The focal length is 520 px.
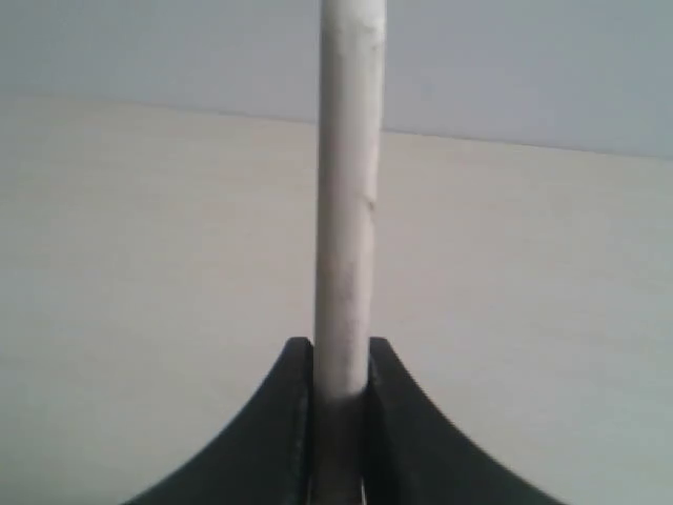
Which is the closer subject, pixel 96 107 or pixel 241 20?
pixel 241 20

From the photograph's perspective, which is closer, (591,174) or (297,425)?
(297,425)

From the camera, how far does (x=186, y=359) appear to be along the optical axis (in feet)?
0.935

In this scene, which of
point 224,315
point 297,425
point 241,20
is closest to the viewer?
point 297,425

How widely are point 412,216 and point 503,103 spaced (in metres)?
0.137

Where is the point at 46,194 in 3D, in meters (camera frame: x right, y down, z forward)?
(-0.215, -0.029, 0.390)

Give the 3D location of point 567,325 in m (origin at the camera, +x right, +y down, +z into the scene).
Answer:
(0.137, 0.055, 0.307)

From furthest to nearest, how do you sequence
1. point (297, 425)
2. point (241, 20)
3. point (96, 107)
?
1. point (96, 107)
2. point (241, 20)
3. point (297, 425)

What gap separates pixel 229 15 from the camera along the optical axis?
1.363 ft

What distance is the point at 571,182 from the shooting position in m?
0.412

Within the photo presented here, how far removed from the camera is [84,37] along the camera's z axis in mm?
448

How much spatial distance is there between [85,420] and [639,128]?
0.446 m

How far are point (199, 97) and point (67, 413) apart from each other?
30.3 centimetres

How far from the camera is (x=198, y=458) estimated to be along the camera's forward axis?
2.81 inches

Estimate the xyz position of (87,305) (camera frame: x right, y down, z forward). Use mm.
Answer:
(-147, 44, 312)

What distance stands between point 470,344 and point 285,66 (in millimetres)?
276

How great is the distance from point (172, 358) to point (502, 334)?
187 mm

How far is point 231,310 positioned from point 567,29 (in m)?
0.312

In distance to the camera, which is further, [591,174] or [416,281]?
[591,174]

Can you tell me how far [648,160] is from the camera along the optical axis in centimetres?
43.7

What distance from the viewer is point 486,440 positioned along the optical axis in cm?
25.5

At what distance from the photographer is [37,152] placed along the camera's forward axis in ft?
1.412

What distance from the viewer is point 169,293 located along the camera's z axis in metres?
0.320
